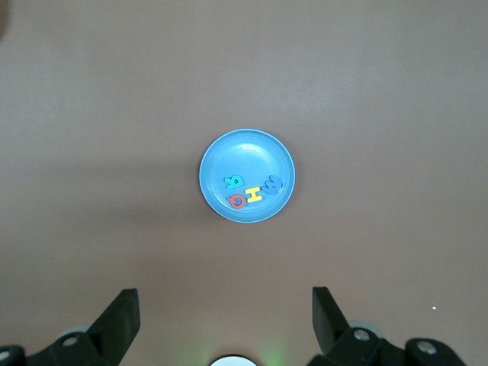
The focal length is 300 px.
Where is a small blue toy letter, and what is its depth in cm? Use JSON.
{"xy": [234, 182], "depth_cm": 62.8}
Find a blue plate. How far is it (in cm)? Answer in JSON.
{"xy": [246, 167], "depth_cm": 62.4}
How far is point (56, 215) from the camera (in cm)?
65.6
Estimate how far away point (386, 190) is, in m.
0.638
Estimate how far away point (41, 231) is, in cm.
66.4
